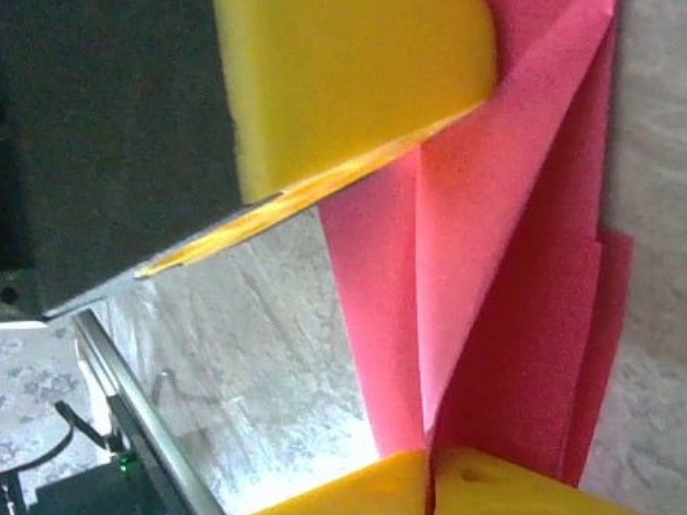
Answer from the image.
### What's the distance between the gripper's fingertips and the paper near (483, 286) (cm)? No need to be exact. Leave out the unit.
3

